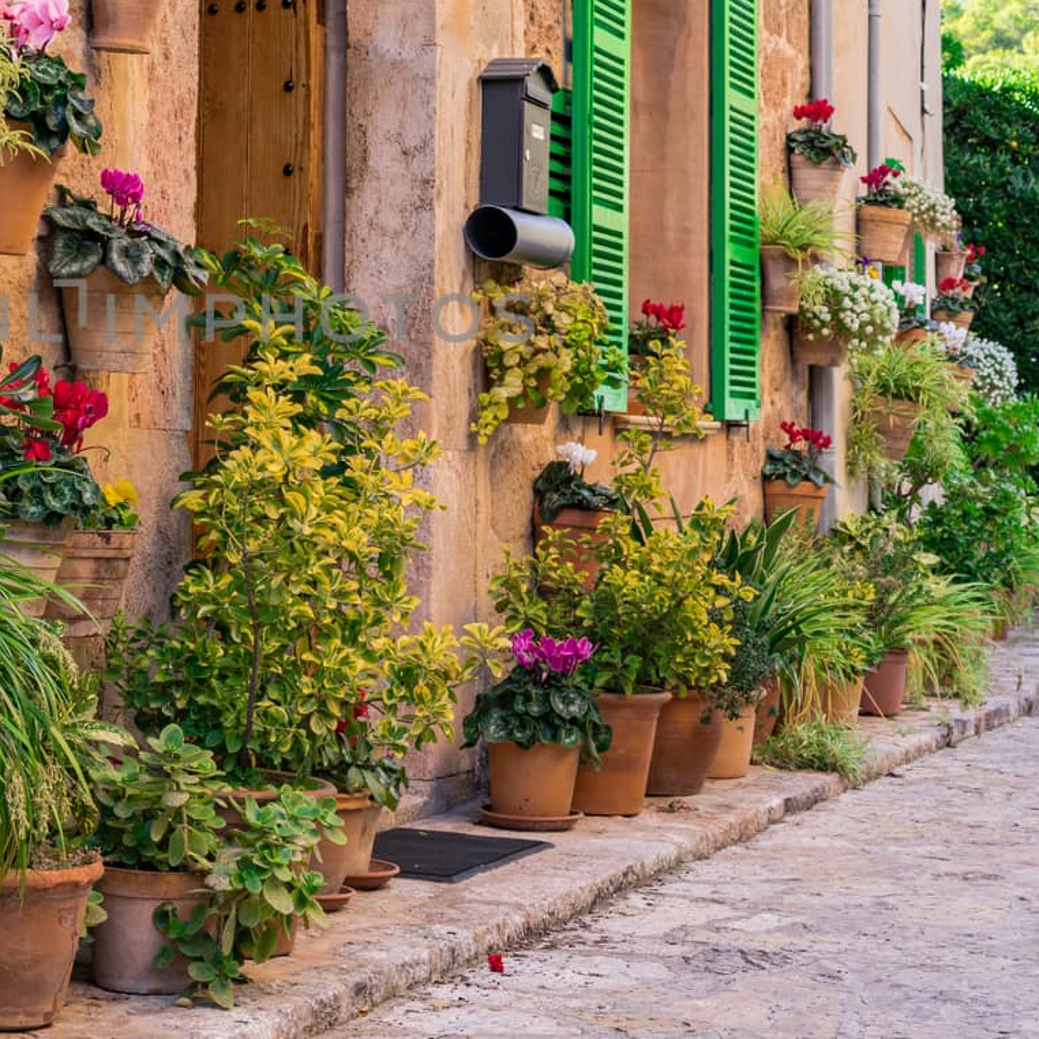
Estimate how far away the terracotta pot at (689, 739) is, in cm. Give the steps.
Edge pixels: (695, 692), (678, 796)
Actual span ≈ 31.7 cm
Span in the image = √((695 − 678)² + (796 − 692)²) = 105 px
Focal length ≈ 2330 px
Depth = focal length × actual span ÷ span in the image = 2330 × 31.7 ÷ 105 = 703.4 cm
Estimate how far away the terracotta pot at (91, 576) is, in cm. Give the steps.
Edge pixels: (105, 529), (74, 637)
Actual span ≈ 22.7 cm
Span in the image = √((105 − 74)² + (637 − 529)²) = 112 px
Depth = focal length × actual span ÷ span in the image = 2330 × 22.7 ÷ 112 = 472.2 cm
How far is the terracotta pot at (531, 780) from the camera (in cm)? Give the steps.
Edge pixels: (488, 779), (576, 779)
Actual span ≈ 24.3 cm
Span in the image = 576 − 488 = 88 px
Depth = focal length × actual span ÷ span in the image = 2330 × 24.3 ÷ 88 = 643.4 cm
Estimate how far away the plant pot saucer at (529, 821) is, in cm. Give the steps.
Edge pixels: (477, 817), (576, 823)
Actual span ≈ 27.4 cm
Span in the image = √((576 − 477)² + (823 − 817)²) = 99 px
Depth = focal length × actual span ÷ span in the image = 2330 × 27.4 ÷ 99 = 644.9 cm
